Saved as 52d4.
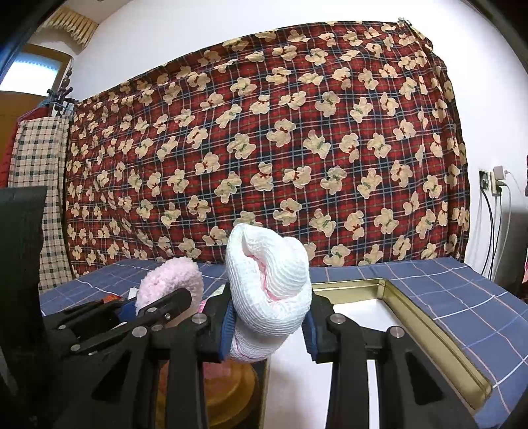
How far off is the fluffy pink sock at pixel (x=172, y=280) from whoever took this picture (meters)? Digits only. 0.146
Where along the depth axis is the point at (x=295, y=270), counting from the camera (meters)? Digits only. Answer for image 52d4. 0.088
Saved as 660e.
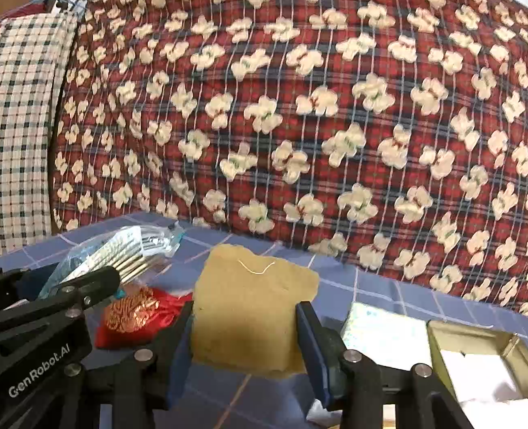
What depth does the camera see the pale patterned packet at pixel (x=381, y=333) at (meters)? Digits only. 0.187
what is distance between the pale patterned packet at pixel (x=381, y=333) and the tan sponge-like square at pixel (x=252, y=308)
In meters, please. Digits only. 0.151
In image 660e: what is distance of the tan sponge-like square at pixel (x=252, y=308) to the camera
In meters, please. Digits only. 0.108
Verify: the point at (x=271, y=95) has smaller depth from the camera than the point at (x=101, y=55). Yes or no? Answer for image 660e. yes
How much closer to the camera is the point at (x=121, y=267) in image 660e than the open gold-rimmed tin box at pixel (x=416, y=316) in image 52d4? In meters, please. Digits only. 0.059
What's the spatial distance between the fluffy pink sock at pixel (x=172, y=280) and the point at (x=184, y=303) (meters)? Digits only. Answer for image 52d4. 0.021
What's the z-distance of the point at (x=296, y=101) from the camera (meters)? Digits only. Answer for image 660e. 0.424
